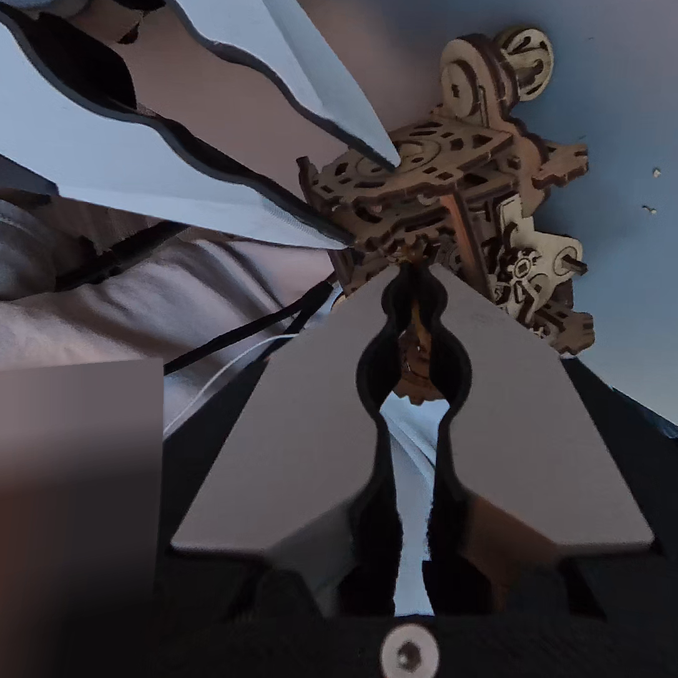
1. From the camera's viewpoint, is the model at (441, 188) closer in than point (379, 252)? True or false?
True
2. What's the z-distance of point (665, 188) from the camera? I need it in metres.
0.138m
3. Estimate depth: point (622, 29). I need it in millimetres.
120mm
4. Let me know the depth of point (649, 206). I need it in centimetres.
14.5cm
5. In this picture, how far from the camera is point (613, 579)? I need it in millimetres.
58mm
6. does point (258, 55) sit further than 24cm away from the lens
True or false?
False
